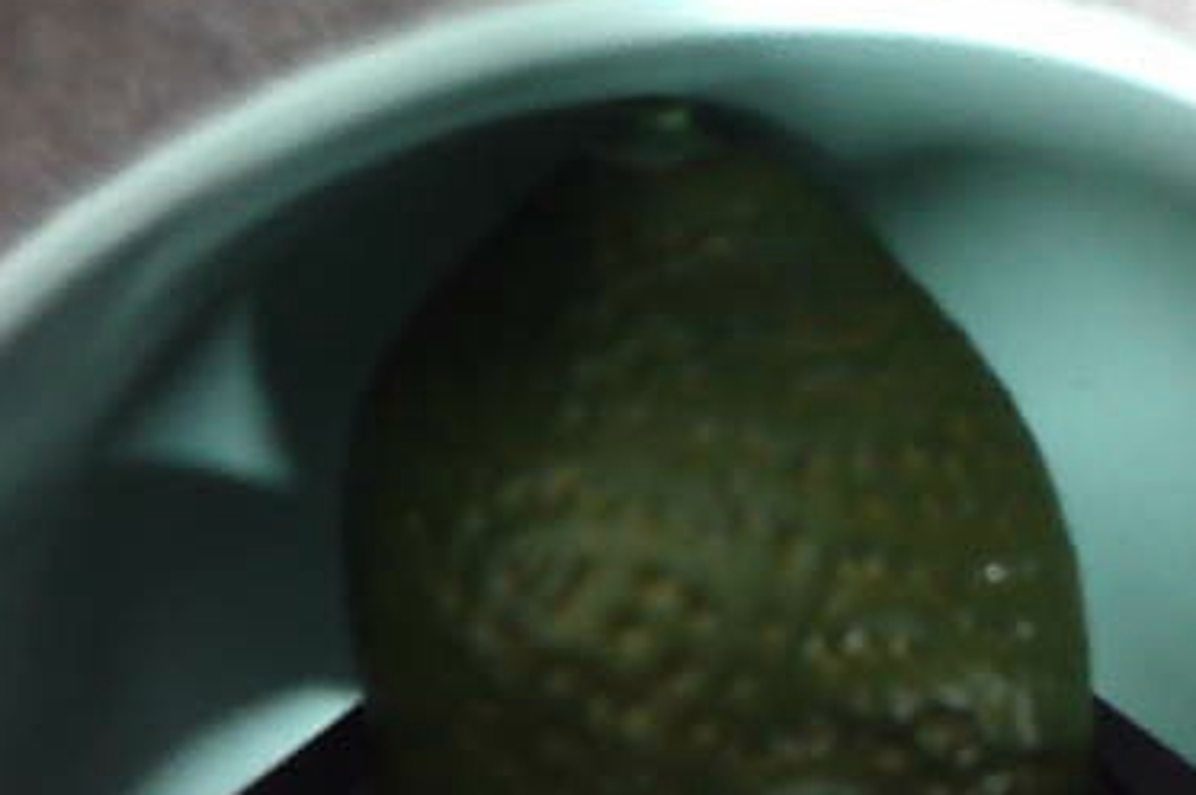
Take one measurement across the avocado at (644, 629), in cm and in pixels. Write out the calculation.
Real size ≈ 4.7 cm
Edge pixels: (354, 629), (1082, 629)
Size in pixels = 1082 − 354 = 728 px
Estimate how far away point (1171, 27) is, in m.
0.137
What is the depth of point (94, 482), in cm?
11.3
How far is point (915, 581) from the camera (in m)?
0.087
